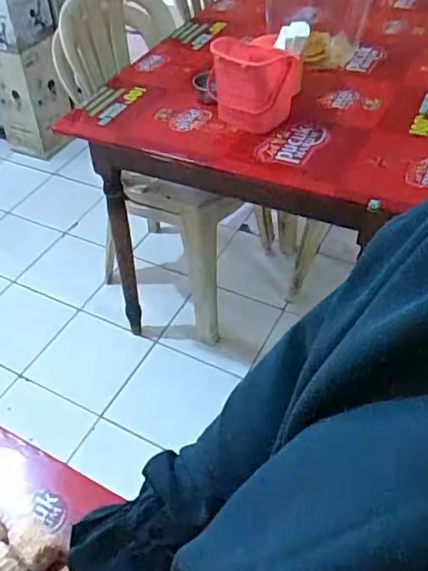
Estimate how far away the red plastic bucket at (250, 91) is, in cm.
114.9
